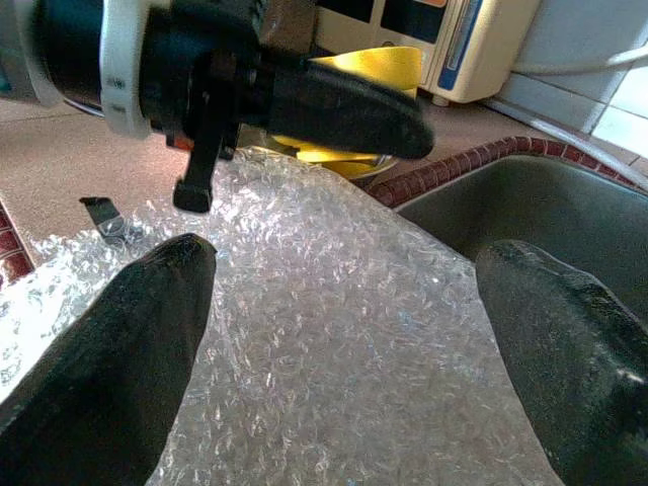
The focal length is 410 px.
With the spot at (504, 315) set to zero depth, the spot at (164, 35) sits at 0.045 m.
Along the camera's viewing axis, the spot at (568, 334) is 0.066 m out.
Comparing the spot at (231, 273) with the spot at (422, 452), the object at greater depth is the spot at (231, 273).
From the viewpoint of this photo, the spot at (107, 159) is 0.268 m away.
